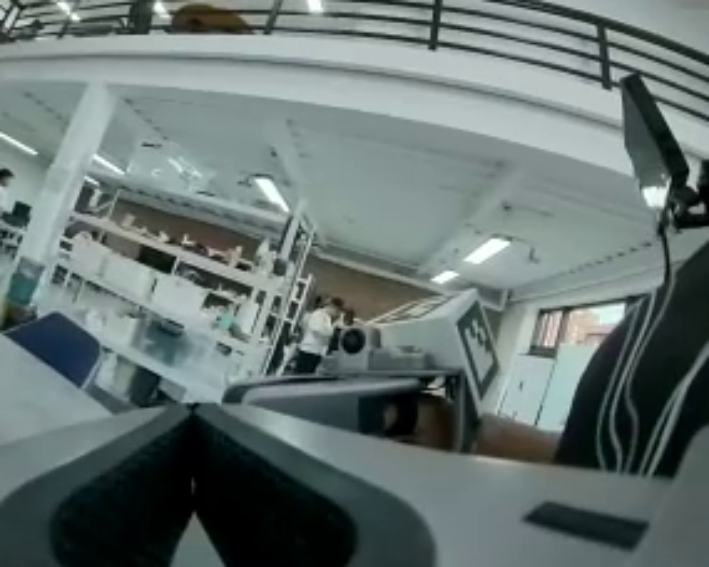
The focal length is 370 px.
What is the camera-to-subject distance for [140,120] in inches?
145.85

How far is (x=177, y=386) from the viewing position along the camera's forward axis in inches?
102.08

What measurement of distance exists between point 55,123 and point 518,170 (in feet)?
18.652

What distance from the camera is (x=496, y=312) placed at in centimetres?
707.1

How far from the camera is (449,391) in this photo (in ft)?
0.858

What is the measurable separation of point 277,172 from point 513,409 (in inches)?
186.59

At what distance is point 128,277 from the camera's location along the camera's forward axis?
7.982 ft

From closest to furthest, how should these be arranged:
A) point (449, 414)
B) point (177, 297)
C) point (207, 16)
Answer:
point (449, 414) < point (177, 297) < point (207, 16)

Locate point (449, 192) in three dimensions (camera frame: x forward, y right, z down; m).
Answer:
(4.237, 1.042, -0.941)

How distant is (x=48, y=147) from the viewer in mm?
4050

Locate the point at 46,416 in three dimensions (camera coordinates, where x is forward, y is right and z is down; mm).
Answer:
(512, -518, 271)

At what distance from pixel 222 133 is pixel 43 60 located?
221.5 centimetres

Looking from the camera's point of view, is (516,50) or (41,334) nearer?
(41,334)

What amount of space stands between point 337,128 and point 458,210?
2104mm

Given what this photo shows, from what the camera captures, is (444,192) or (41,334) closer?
(41,334)

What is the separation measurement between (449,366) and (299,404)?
0.115 m

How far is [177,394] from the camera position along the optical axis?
2585 mm

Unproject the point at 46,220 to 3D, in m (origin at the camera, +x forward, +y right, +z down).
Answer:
(2.378, -2.515, -0.482)

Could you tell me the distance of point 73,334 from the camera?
0.797 meters

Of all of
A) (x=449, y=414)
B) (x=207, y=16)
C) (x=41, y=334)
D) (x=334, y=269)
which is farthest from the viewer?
(x=334, y=269)

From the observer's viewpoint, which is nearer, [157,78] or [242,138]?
[157,78]

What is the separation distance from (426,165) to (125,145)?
376.7 cm

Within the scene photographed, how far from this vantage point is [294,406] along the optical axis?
0.606 ft
